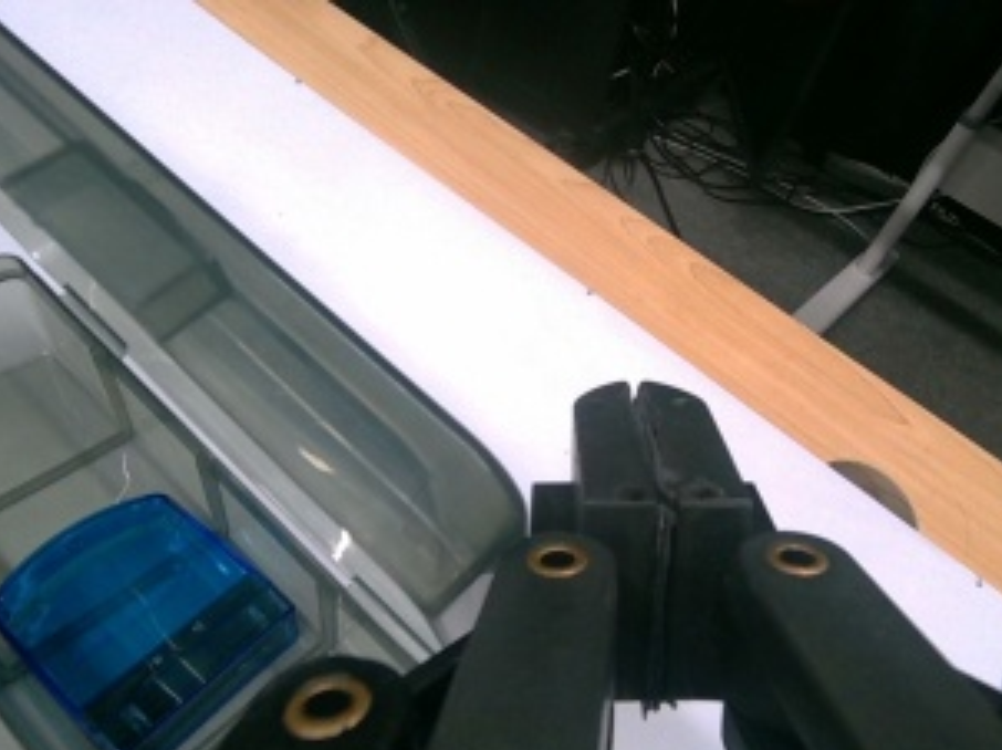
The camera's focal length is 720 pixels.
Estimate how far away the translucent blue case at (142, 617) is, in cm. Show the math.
True size ≈ 6.4 cm
Edges: (65, 531), (224, 709)
Apparent size = sqrt((224 - 65)^2 + (709 - 531)^2) = 239 px
Distance = focal length * true size / apparent size = 720 * 6.4 / 239 = 19.3 cm
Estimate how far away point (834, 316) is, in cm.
146.6
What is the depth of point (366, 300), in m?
0.29
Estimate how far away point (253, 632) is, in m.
0.18
